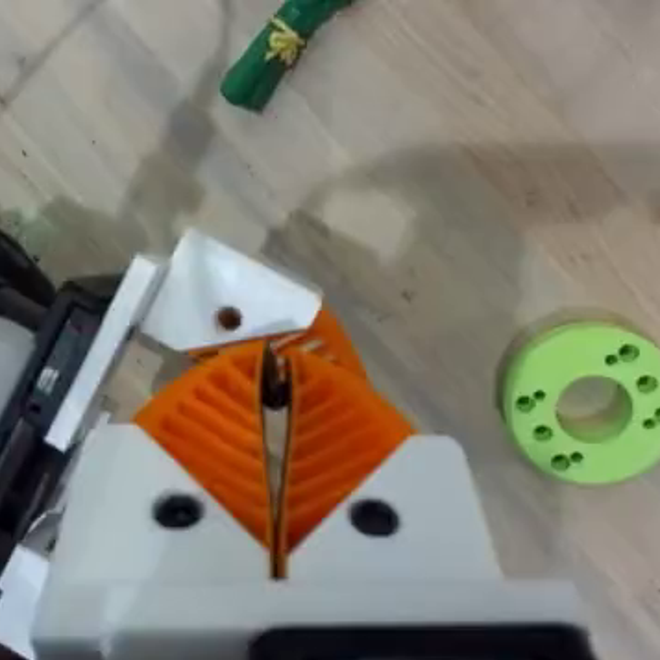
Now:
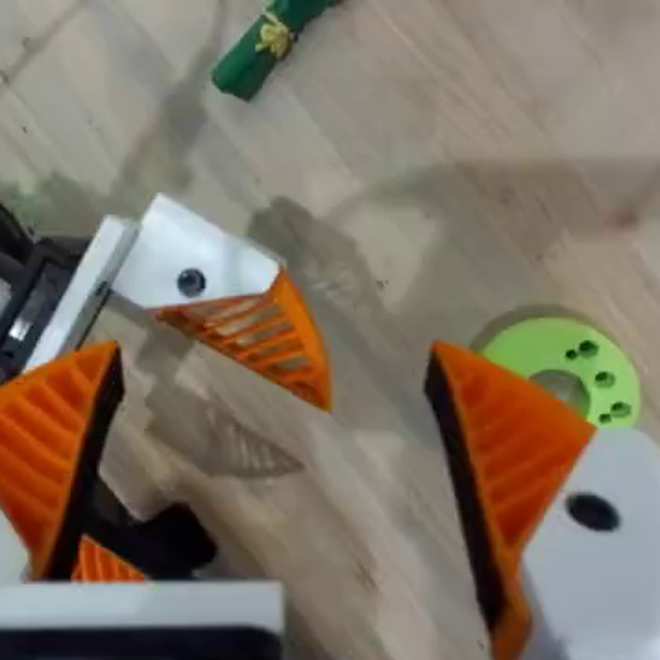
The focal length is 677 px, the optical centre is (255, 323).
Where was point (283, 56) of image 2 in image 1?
[294, 63]
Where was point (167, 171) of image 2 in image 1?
[176, 188]
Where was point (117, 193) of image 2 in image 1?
[125, 214]
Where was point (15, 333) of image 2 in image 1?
[42, 385]
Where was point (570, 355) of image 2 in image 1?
[609, 360]
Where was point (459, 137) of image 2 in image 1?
[481, 139]
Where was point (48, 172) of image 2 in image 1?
[51, 196]
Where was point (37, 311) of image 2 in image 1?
[65, 360]
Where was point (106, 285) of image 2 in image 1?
[136, 328]
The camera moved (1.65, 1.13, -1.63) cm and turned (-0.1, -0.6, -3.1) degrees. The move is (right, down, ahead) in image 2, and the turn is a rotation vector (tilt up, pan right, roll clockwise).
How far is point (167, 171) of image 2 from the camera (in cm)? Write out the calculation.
In image 1: (176, 188)
Lens distortion: small
With the camera's turn undone = (176, 188) rotated by (0.1, 0.6, 3.1) degrees = (191, 183)
Disparity in x = 191 - 167 = 24 px
Pixels from centre = 191 - 255 = -64 px
Depth = (focal length * move right - pixels from centre * move ahead) / disparity = (677 * 1.65 - (-64) * (-1.63)) / 24 = (1117.05 - 104.32) / 24 = 1012.73 / 24 = 42.2 cm
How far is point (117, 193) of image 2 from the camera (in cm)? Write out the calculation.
In image 1: (125, 214)
Lens distortion: small
With the camera's turn undone = (125, 214) rotated by (0.1, 0.6, 3.1) degrees = (138, 206)
Disparity in x = 138 - 117 = 21 px
Pixels from centre = 138 - 255 = -117 px
Depth = (focal length * move right - pixels from centre * move ahead) / disparity = (677 * 1.65 - (-117) * (-1.63)) / 21 = (1117.05 - 190.71) / 21 = 926.34 / 21 = 44.1 cm
